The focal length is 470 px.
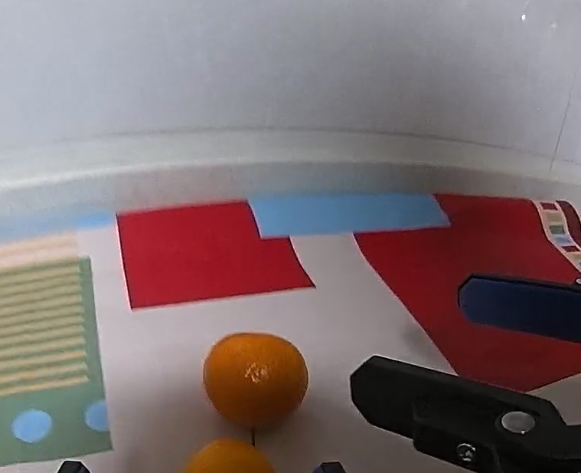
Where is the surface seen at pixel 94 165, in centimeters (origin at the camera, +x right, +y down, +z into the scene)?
(-12.1, -4.9, 27.9)

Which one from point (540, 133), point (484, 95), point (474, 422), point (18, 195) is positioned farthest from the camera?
point (540, 133)

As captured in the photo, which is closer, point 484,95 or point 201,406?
point 201,406

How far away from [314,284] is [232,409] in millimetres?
118

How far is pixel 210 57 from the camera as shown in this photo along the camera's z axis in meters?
0.283

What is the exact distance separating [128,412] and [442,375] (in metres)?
0.129

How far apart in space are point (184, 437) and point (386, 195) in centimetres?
24.6

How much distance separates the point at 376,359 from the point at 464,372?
139mm

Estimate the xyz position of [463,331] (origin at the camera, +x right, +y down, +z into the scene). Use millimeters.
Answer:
(100, 49, 253)

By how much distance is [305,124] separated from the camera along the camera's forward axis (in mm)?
333

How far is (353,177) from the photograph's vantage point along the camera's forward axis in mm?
347

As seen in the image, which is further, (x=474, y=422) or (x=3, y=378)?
(x=3, y=378)

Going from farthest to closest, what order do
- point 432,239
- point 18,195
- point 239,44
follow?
1. point 432,239
2. point 239,44
3. point 18,195

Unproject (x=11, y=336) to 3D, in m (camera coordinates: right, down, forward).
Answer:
(-0.133, 0.044, 0.194)

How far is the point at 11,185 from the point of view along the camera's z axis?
10.05 inches

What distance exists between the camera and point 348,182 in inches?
13.65

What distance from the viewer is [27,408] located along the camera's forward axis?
0.529 ft

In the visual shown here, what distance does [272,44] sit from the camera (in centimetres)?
29.4

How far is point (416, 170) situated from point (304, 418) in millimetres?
244

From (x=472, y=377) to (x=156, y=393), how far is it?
0.157m

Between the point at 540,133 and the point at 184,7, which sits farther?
the point at 540,133

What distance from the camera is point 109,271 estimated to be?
24.5 cm

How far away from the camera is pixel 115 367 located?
0.190 m
